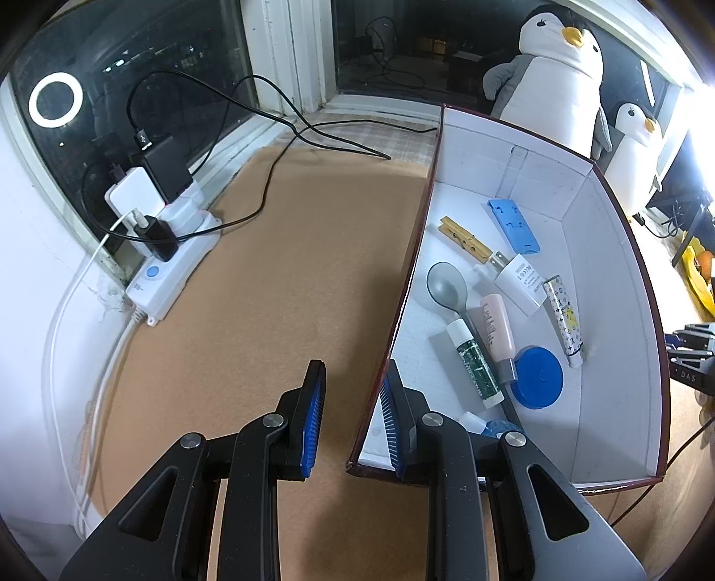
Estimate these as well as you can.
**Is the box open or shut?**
Open

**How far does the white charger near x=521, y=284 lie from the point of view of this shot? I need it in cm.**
20.1

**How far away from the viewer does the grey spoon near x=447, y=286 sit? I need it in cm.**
22.5

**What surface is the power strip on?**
A brown tabletop

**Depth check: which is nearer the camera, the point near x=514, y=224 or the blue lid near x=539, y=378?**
blue lid

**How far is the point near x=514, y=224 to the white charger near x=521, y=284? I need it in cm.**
9.7

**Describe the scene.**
A robot gripper grips the edge of an open white-lined box holding small items such as a spoon, a clothespin, a charger and a round blue lid. The box sits on a brown surface by dark windows, with a power strip and black cables to the left. Two plush penguins sit behind the box.

